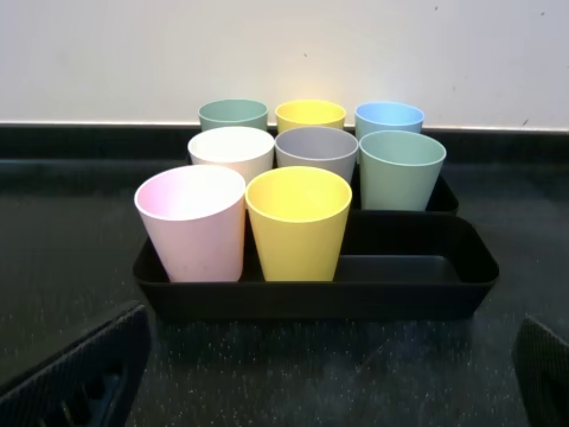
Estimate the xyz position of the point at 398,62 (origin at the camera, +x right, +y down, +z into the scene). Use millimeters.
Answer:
(133, -175, 436)

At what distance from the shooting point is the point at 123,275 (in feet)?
1.10

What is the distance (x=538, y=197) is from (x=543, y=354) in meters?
0.42

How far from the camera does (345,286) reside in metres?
0.26

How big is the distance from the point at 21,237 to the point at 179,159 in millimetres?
190

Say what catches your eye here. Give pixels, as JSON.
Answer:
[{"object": "tray", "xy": [416, 279]}]

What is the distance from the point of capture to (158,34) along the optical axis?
17.15 inches

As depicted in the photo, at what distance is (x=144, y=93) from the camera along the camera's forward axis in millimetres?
471

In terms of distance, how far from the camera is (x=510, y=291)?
0.30 meters

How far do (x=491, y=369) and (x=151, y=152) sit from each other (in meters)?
0.44

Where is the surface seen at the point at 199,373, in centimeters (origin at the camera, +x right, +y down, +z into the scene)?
(-5.4, 10.4, 25.3)

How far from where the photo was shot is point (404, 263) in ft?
1.09

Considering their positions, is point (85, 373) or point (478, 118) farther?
point (478, 118)

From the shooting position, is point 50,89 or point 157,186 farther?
point 50,89

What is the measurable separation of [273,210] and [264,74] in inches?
8.70

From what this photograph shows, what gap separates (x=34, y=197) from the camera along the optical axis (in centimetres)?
44.3

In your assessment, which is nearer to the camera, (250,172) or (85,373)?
(85,373)

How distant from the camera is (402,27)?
41.7cm
